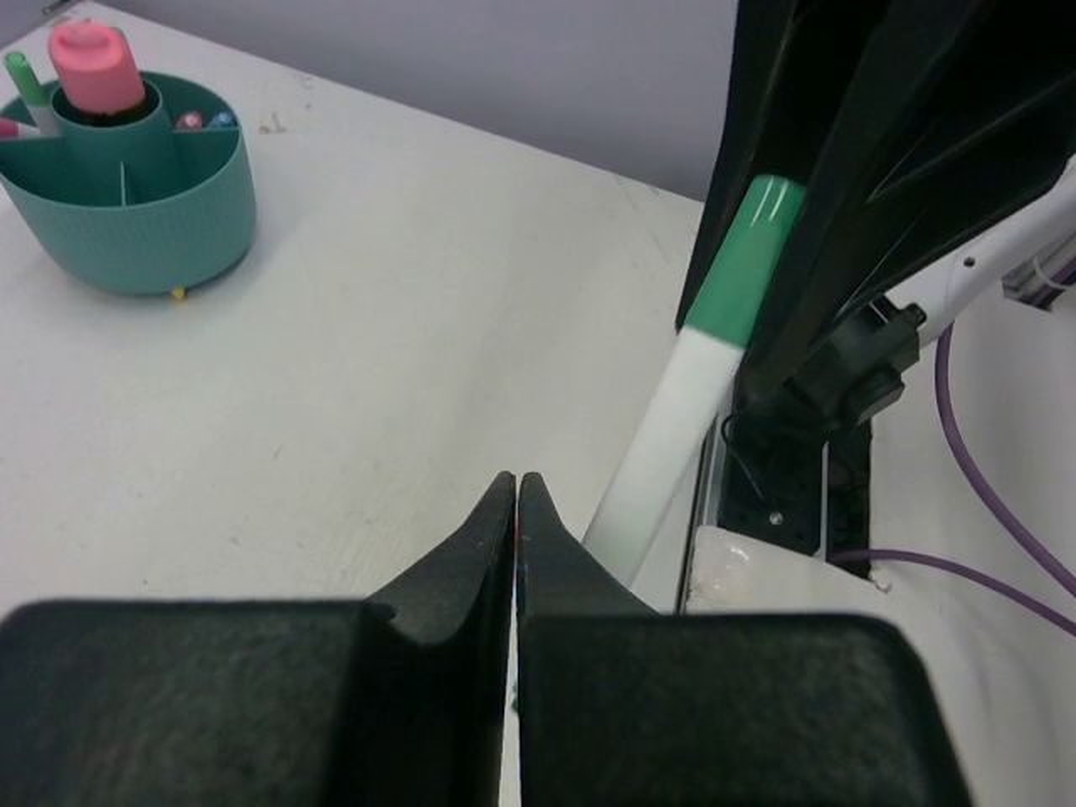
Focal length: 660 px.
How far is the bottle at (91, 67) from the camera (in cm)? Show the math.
True size ≈ 4.3 cm
Edge pixels: (58, 81), (130, 52)
Apparent size = √((130 - 58)² + (81 - 52)²) = 78 px
Distance = focal length × true size / apparent size = 660 × 4.3 / 78 = 36.4 cm
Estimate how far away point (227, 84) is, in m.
0.626
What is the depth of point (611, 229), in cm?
60.2
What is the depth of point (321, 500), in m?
0.411
